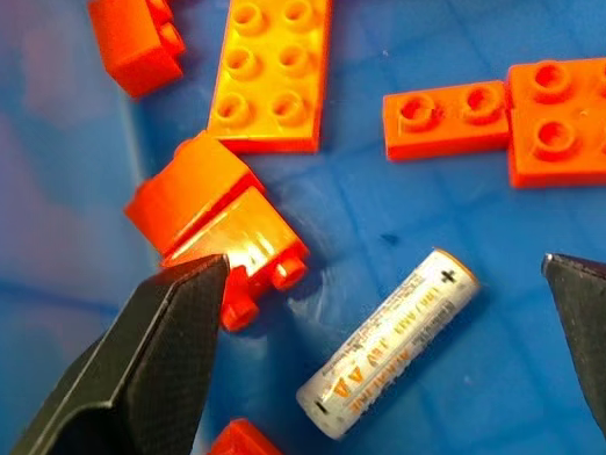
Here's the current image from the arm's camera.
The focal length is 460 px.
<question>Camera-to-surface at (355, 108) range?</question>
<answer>137 mm</answer>
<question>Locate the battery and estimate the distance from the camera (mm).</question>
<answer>(389, 342), 105 mm</answer>
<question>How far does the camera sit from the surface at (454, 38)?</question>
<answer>138 mm</answer>
